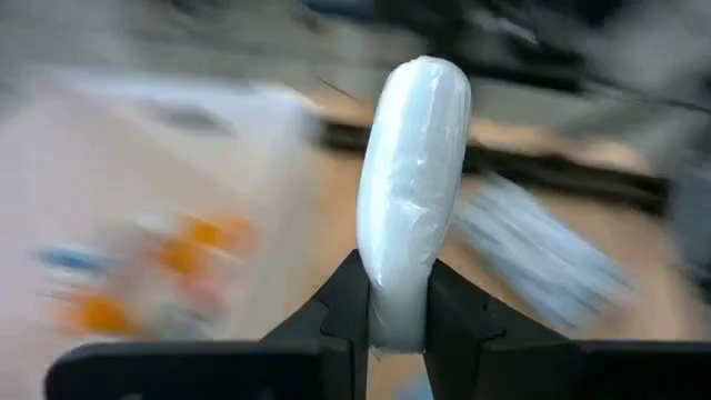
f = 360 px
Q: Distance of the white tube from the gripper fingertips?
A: 3 centimetres
